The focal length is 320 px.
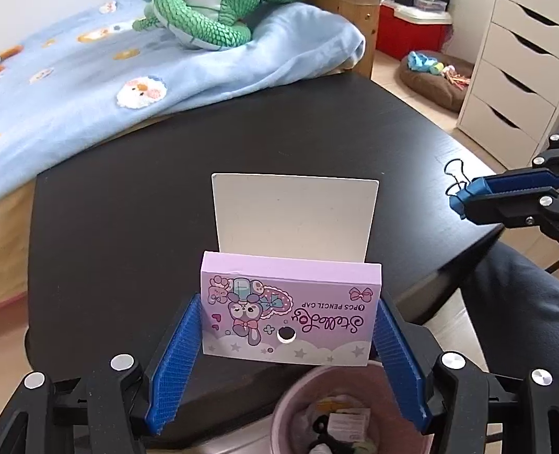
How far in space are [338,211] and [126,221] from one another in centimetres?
28.4

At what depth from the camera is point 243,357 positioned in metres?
0.114

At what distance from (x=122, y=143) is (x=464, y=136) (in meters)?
1.151

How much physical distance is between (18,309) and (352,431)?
852mm

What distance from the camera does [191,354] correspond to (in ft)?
0.326

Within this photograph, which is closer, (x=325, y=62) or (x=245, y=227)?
(x=245, y=227)

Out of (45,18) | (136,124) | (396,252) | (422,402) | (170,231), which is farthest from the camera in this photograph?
(45,18)

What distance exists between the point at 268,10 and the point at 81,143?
0.483 metres

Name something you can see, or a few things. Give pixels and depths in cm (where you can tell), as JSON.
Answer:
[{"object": "lilac pencil-cap box", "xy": [289, 309], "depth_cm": 10.9}, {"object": "bed", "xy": [22, 95]}, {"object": "green plush toy", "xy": [220, 0], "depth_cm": 48.0}]

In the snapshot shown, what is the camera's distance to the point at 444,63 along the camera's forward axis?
1.265 m

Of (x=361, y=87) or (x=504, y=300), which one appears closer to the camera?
(x=504, y=300)

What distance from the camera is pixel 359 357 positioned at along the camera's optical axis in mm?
112

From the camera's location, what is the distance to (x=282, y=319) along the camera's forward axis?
10.9cm

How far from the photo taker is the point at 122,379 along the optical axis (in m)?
0.067

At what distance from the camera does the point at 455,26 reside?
1.307m

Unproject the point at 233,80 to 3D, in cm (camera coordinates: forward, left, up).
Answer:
(47.4, 7.5, 23.5)

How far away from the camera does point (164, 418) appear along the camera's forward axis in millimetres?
68

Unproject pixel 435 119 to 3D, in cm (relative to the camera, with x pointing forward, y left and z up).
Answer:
(111.2, -61.6, 42.2)
